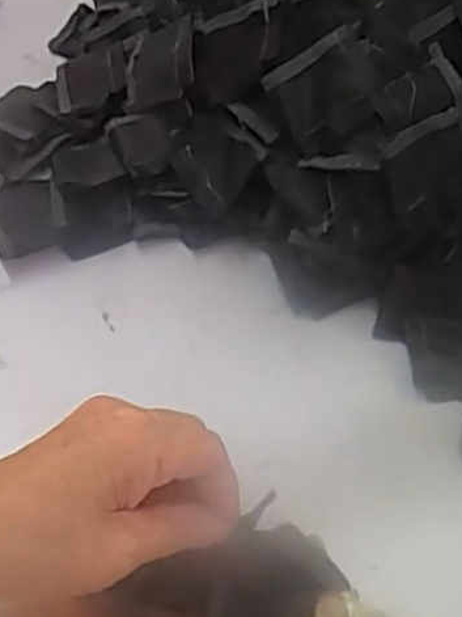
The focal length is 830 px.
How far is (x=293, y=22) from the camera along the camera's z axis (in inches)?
18.68

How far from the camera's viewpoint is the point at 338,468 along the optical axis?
0.442 metres

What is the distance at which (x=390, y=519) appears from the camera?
0.425m

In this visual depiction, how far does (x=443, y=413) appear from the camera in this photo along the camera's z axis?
46.2 cm

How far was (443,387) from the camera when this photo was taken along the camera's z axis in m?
0.469

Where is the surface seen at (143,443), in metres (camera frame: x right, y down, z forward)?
(-0.030, 0.046, 0.281)

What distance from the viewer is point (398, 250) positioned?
0.464 m

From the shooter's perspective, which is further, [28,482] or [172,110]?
[172,110]

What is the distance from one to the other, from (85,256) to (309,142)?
0.483ft

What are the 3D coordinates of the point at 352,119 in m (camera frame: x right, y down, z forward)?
(0.064, -0.099, 0.454)

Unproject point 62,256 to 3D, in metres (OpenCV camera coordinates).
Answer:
(-0.100, -0.031, 0.497)

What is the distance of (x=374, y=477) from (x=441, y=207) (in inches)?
5.91

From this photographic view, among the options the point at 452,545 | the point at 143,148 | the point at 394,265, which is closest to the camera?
the point at 452,545

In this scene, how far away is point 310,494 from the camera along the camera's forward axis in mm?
431

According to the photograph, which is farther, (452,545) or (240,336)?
(240,336)

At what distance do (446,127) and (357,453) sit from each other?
0.179m

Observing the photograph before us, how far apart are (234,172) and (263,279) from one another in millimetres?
64

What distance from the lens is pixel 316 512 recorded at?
16.69 inches

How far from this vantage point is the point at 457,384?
47.0cm

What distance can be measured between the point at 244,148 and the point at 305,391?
146mm

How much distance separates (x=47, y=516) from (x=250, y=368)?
0.219 metres

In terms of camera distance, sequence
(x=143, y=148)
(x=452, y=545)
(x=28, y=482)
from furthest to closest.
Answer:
1. (x=143, y=148)
2. (x=452, y=545)
3. (x=28, y=482)

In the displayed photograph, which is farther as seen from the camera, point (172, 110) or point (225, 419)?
point (172, 110)
